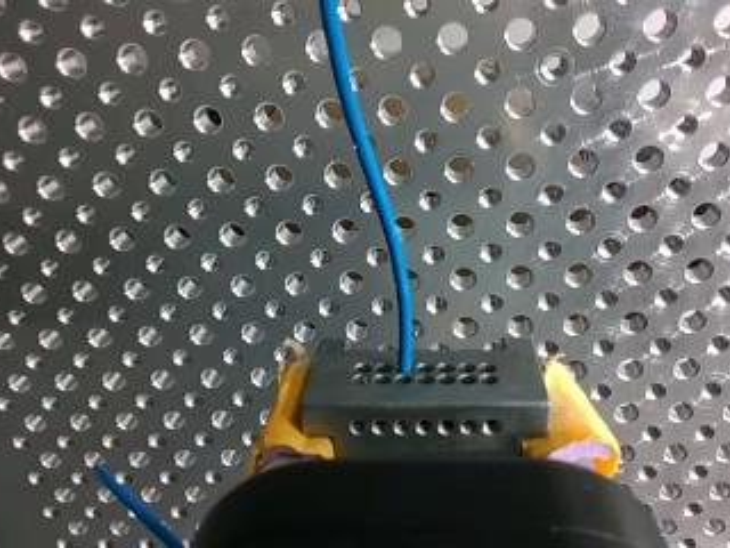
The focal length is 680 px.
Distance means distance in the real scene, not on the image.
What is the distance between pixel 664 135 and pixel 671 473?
14.0cm

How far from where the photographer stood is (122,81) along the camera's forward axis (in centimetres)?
22.7

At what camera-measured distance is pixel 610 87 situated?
0.682ft

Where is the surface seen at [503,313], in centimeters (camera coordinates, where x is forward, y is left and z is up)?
(24.7, -5.0, -1.5)

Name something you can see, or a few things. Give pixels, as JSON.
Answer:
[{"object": "thin blue cable", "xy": [377, 195]}, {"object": "dark connector block", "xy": [425, 396]}]

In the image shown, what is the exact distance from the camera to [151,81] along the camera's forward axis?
0.23 meters

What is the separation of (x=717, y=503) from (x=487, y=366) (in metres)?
0.21

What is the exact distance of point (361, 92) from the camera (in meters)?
0.22

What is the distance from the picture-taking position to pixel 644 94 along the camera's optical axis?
208mm

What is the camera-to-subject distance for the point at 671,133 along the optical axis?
0.21 m

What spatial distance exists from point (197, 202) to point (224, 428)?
0.321 feet

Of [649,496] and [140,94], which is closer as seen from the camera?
[140,94]

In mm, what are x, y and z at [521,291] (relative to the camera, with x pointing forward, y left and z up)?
(242, -56, -6)

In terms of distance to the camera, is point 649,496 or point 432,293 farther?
point 649,496

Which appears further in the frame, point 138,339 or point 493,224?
point 138,339

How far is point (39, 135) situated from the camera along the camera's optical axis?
0.790ft

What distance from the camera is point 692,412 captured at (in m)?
0.26

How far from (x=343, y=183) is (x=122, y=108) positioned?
7.5 cm
